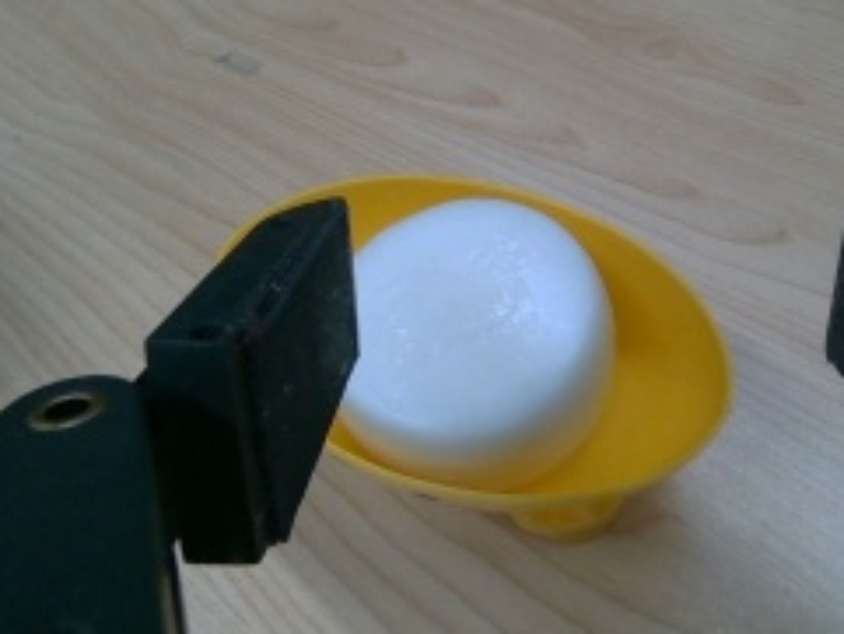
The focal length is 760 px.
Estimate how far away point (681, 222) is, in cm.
25.1
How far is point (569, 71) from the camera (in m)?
0.30
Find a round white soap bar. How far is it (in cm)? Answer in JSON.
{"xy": [478, 387], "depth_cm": 15.5}
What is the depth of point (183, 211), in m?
0.28
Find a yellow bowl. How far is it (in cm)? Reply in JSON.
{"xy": [663, 415], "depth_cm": 16.8}
